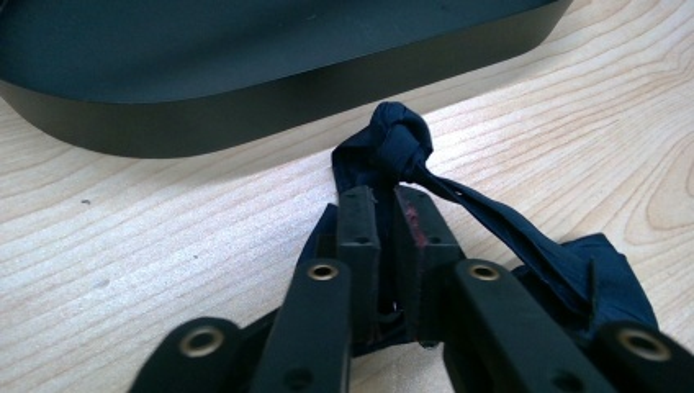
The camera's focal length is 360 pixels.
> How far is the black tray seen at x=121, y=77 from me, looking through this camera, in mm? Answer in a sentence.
The depth of the black tray seen at x=121, y=77 is 145 millimeters.
